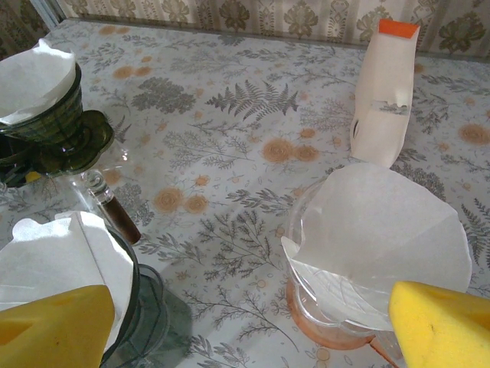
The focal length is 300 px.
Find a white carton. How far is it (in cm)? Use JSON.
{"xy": [387, 92], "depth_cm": 34.7}
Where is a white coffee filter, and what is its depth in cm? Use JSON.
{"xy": [387, 231], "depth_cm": 21.4}
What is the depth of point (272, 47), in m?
0.583
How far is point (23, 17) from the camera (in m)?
0.716
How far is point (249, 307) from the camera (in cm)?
33.0
